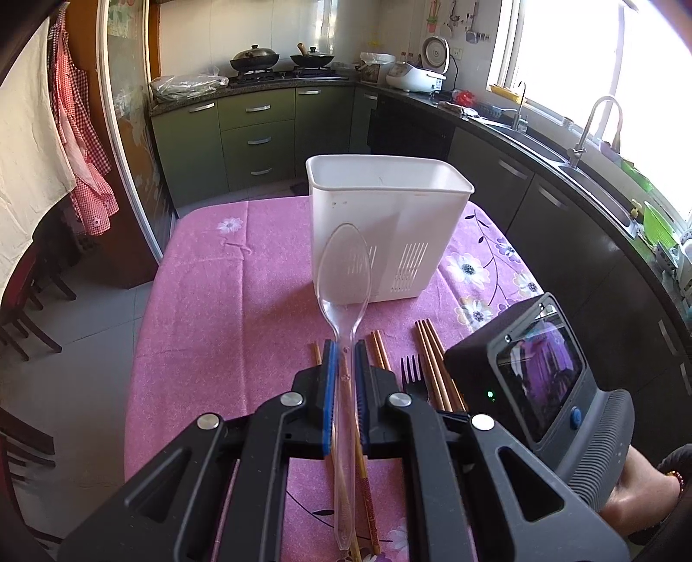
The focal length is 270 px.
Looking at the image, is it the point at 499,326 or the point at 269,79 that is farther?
the point at 269,79

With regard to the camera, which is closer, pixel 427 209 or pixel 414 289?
pixel 427 209

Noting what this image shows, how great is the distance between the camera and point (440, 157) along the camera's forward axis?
1.028 m

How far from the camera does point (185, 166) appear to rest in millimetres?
1322

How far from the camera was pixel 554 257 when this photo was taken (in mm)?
689

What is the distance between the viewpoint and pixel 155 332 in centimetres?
26.1

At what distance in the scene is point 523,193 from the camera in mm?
730

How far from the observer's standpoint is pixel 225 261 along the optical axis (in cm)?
34.4

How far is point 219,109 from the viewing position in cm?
116.0

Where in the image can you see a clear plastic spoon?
(343, 277)

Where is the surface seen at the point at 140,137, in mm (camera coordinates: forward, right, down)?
(894, -1027, -739)

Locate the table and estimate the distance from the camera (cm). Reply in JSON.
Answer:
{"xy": [207, 277], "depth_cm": 32.3}

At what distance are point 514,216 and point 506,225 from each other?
5.7 centimetres

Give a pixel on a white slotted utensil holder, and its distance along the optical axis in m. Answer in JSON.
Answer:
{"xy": [384, 224], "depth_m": 0.219}

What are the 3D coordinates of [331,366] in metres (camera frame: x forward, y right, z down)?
(0.096, -0.005, 0.031)

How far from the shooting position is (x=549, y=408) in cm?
8.4

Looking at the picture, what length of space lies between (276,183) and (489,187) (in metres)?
1.412

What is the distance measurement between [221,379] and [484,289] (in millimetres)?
356

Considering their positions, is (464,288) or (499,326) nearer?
(499,326)

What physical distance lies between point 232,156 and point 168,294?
1471mm
